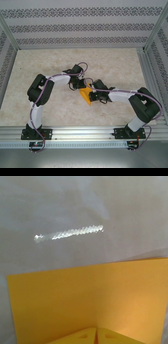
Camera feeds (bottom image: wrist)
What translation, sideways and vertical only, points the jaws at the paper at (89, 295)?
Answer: 0.4 cm left, then 2.7 cm up
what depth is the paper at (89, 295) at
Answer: 8.3 cm
